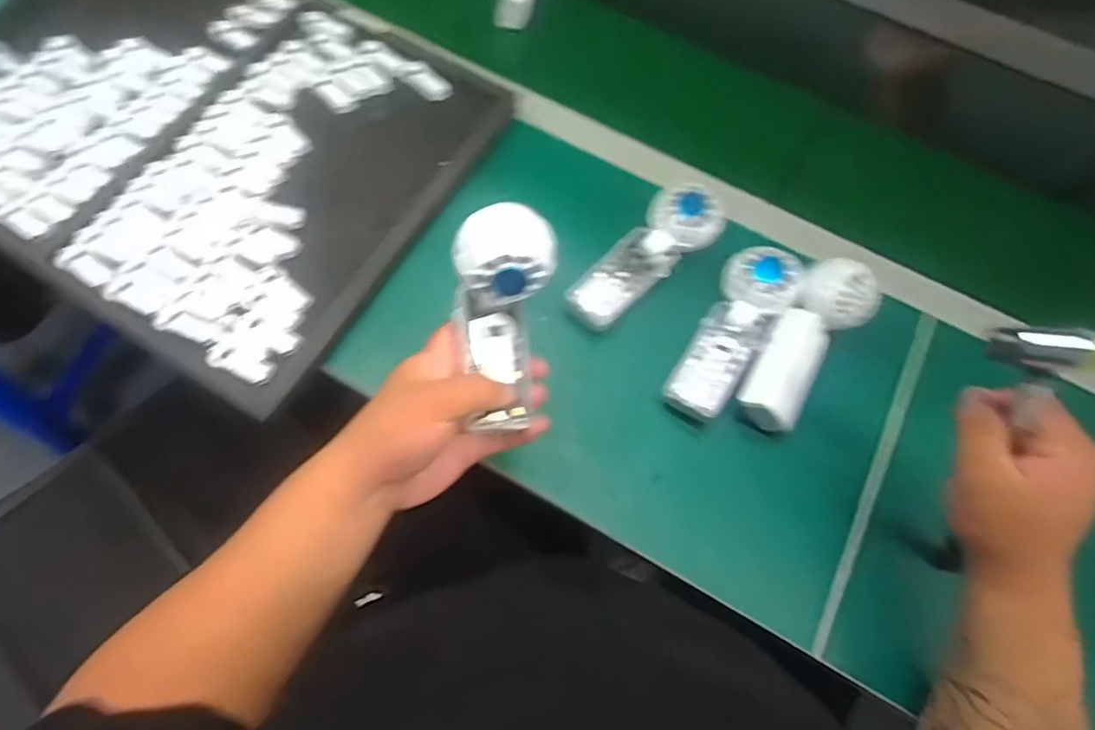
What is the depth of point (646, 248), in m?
0.550
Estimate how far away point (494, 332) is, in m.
0.384
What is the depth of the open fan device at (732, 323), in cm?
53.4
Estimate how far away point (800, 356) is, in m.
0.505
